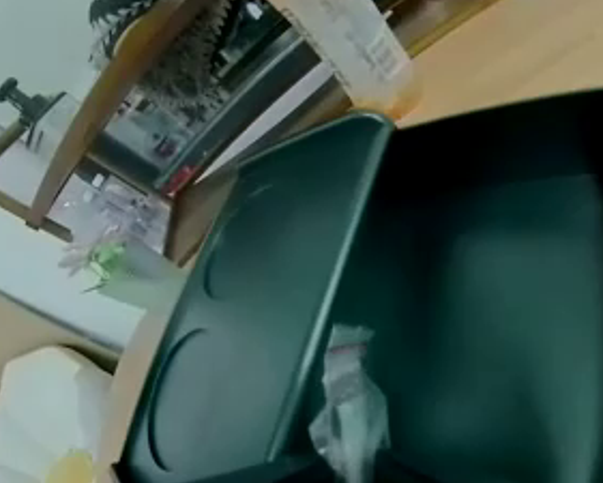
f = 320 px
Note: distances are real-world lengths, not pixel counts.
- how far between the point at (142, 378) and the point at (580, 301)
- 0.490 m
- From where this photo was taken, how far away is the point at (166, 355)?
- 0.210 m
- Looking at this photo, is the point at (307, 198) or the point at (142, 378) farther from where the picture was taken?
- The point at (142, 378)
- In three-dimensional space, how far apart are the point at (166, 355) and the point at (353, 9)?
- 0.281 m
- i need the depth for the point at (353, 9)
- 0.226 m
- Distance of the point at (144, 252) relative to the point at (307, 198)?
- 0.268 m
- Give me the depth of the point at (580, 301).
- 0.118 m
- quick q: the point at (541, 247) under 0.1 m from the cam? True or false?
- False
